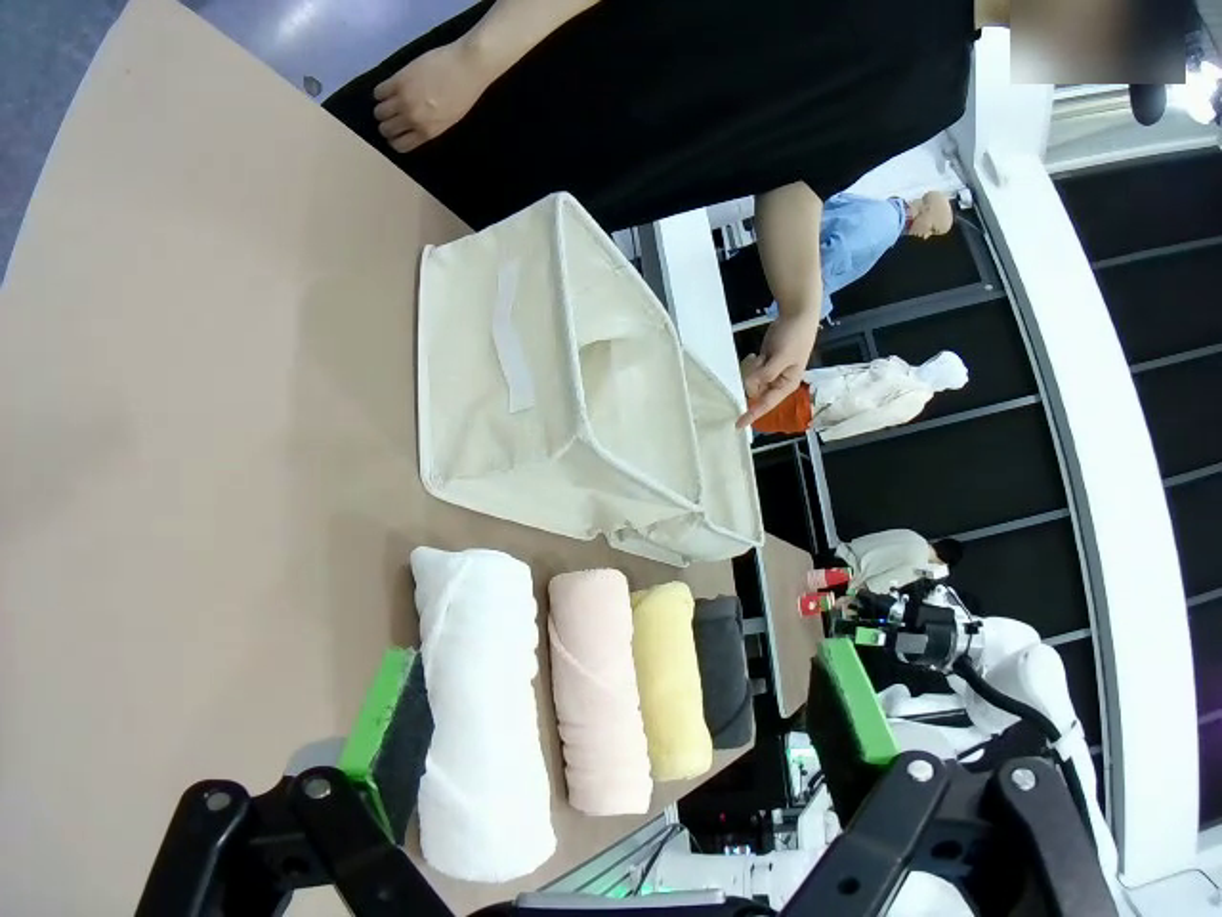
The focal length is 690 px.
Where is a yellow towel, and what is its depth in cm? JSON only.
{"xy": [663, 644], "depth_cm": 70.7}
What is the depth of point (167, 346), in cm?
30.3
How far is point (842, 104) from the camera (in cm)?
60.3
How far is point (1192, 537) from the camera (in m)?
2.890
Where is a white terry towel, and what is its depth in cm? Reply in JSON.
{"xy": [485, 791], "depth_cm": 36.7}
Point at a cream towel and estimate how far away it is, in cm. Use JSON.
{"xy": [596, 696], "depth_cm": 55.3}
